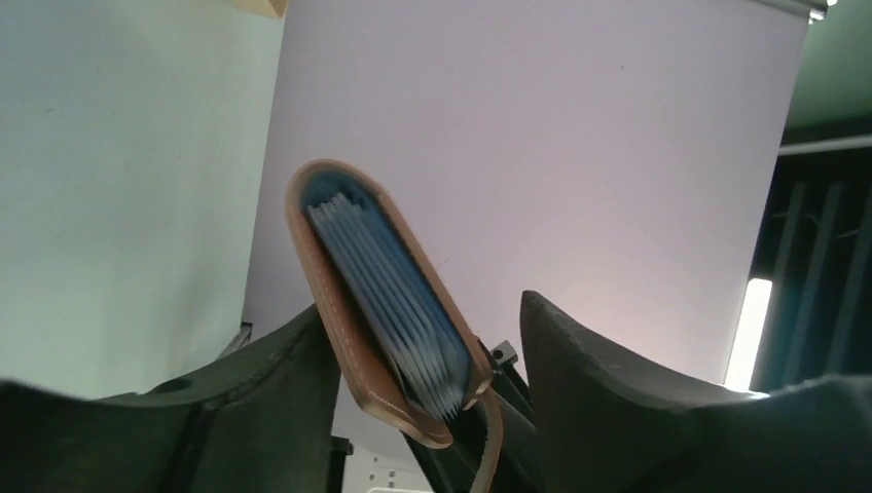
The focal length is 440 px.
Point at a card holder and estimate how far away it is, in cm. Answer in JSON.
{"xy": [407, 348], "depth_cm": 10.7}
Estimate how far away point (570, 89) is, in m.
0.76
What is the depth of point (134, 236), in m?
0.27
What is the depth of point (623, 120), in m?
0.79
